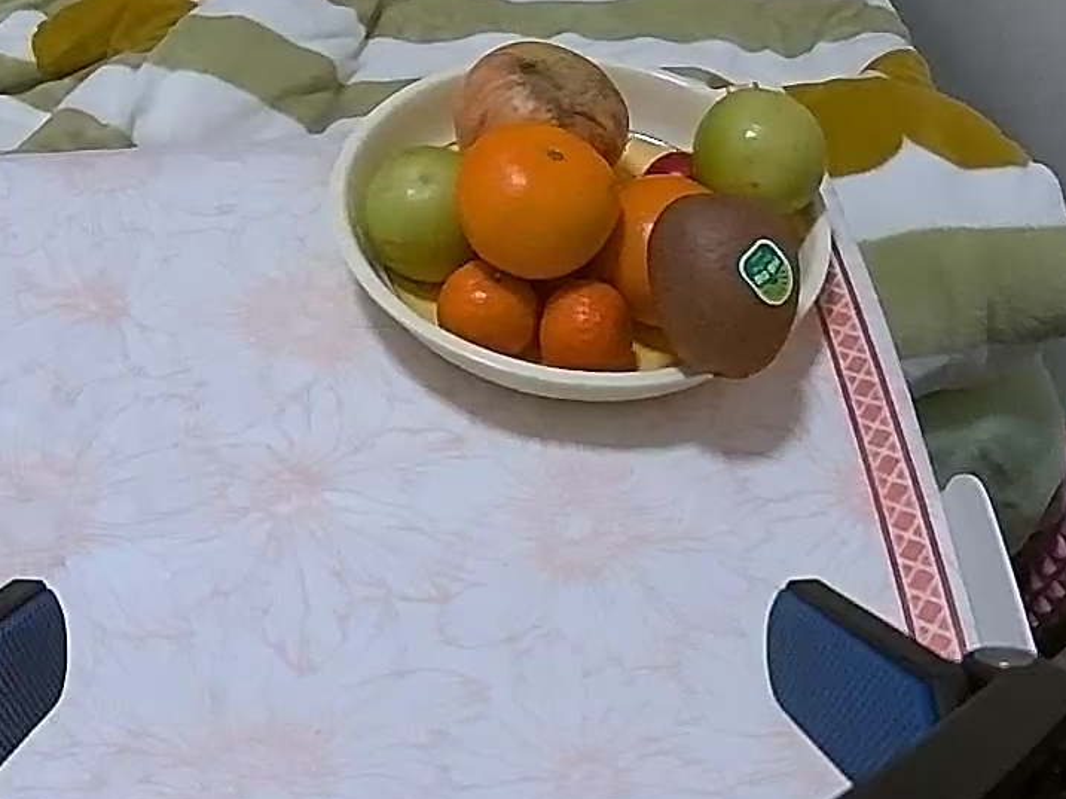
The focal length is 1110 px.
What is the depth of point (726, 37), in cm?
89.1
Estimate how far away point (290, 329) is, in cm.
43.2
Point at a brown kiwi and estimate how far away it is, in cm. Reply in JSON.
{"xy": [718, 256], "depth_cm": 35.1}
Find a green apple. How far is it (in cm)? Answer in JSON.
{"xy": [760, 142], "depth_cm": 40.8}
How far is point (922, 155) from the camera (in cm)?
63.4
